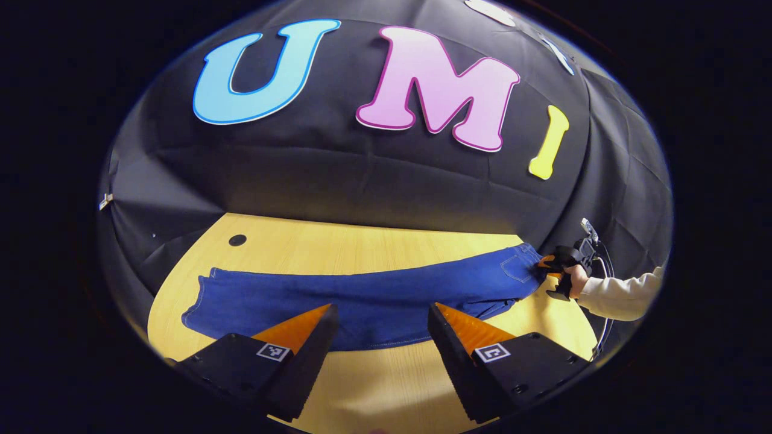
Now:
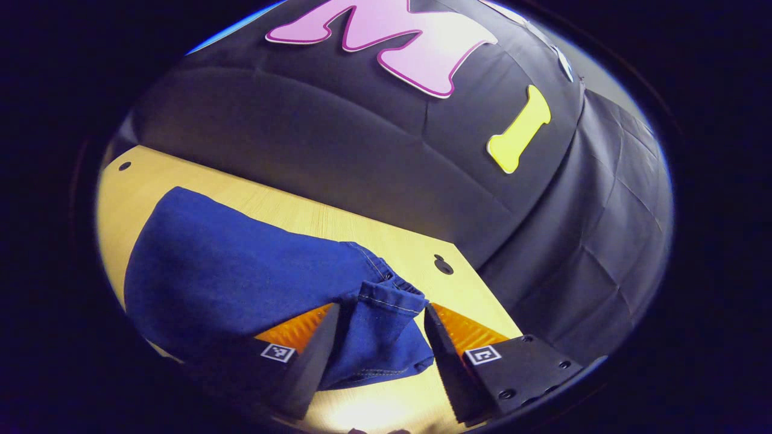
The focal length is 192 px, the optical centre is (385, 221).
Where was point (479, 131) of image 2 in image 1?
[522, 160]
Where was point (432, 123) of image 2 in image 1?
[492, 167]
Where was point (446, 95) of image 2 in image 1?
[499, 148]
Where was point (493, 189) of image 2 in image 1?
[538, 192]
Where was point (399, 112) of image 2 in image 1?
[474, 167]
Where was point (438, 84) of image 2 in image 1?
[493, 141]
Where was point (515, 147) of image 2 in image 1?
[548, 160]
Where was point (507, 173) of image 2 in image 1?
[546, 179]
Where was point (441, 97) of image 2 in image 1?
[496, 150]
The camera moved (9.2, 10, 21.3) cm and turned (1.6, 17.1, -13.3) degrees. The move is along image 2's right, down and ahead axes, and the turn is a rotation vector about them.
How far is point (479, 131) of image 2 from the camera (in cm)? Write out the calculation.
In image 1: (522, 160)
Lens distortion: too large to triangulate
Depth: about 30.6 cm
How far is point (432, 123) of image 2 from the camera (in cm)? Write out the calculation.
In image 1: (492, 167)
Lens distortion: too large to triangulate
Depth: about 28.6 cm
